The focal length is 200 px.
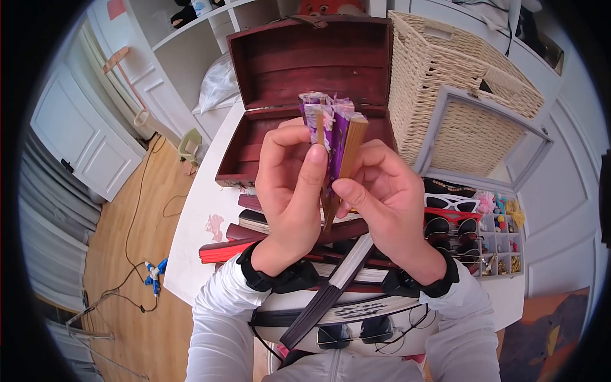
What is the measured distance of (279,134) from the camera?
0.445ft

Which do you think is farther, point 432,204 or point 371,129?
point 371,129

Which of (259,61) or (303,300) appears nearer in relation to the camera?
(303,300)

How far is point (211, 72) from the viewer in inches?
22.11

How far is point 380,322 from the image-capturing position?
0.895ft

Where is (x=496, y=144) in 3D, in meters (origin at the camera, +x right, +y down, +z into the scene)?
(0.375, -0.114, 0.266)

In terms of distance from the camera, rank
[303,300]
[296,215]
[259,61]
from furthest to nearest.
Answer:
1. [259,61]
2. [303,300]
3. [296,215]

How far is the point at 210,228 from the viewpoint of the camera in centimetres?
39.2

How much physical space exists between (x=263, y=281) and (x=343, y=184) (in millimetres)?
144

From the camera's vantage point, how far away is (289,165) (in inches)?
6.52

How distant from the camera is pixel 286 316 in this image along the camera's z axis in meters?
0.291

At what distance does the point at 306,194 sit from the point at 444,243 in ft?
0.941

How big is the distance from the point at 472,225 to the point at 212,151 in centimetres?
66.8

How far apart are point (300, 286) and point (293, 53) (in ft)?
1.640

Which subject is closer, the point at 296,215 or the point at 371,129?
the point at 296,215

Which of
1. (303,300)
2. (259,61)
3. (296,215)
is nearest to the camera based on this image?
(296,215)

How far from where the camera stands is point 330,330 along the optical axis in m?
0.275

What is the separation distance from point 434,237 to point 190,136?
5.164 feet

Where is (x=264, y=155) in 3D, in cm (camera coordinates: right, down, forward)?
(-3.9, -3.3, 14.0)

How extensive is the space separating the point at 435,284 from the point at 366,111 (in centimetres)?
39.5

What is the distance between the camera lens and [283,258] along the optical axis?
182 millimetres

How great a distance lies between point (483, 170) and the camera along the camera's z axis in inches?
14.14

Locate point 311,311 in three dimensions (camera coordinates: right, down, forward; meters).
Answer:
(-0.010, 0.173, 0.264)
